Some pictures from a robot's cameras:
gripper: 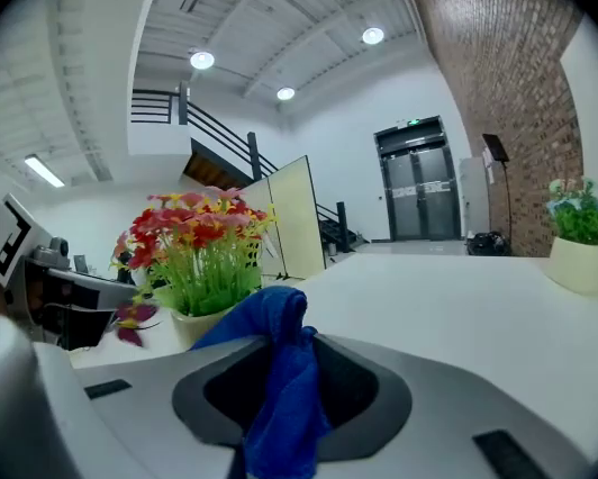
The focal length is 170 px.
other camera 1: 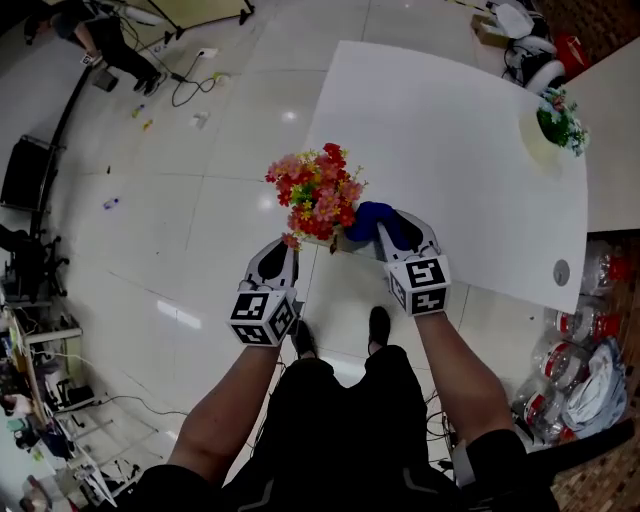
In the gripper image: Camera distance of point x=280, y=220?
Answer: It's roughly 2.81 m from the lens.
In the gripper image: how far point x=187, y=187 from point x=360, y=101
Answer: Roughly 5.53 m.
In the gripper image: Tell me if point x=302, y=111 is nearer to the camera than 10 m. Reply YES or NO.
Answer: YES
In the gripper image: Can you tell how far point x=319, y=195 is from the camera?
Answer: Around 5.87 m.
